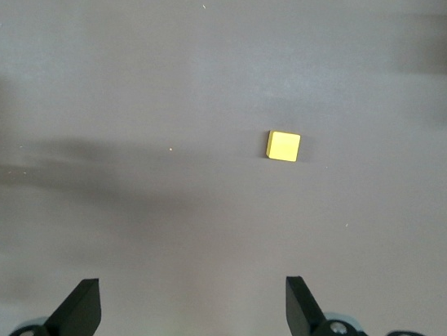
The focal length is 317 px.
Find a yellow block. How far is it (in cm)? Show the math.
Pixel: (284, 144)
Endpoints: (266, 144), (299, 148)
Size in pixels = √((299 - 266)² + (148 - 144)²) = 33 px
Physical size ≈ 6.2 cm
Distance = focal length × physical size / size in pixels = 317 × 6.2 / 33 = 59.6 cm
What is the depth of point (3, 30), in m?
0.61
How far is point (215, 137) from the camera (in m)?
0.63
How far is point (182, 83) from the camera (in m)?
0.61
